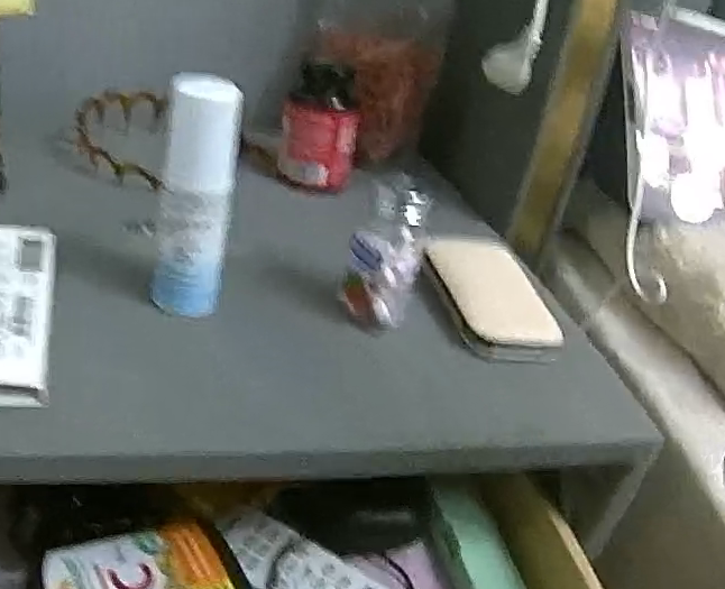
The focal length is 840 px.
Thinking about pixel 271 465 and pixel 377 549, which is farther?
pixel 377 549

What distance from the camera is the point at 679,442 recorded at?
52.9cm

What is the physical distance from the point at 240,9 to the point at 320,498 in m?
0.406

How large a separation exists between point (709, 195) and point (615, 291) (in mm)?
112

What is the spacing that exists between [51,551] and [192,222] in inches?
7.09

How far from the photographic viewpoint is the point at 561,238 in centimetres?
69.2

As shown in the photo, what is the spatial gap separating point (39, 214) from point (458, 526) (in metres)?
0.329

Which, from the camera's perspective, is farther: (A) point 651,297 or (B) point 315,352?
(A) point 651,297

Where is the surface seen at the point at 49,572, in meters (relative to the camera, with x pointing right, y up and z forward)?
(-0.150, -0.134, 0.371)

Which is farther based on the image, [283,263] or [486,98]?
[486,98]

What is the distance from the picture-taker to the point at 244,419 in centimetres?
37.9

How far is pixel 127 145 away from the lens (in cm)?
61.7

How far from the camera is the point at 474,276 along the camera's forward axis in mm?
522

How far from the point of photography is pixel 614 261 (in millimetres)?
638

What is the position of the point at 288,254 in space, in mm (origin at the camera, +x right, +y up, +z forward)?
(-45, 25, 527)

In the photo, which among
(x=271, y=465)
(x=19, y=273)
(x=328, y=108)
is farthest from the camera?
(x=328, y=108)

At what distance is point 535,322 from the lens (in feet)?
1.638

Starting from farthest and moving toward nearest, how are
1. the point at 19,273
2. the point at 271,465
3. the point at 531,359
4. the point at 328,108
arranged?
the point at 328,108 > the point at 531,359 > the point at 19,273 > the point at 271,465

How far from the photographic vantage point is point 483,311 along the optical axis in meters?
0.492

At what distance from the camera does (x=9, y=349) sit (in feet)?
1.194

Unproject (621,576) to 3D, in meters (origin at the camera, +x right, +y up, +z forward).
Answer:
(0.191, -0.185, 0.559)

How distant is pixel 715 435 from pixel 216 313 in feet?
1.089

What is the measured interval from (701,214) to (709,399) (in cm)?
15.1
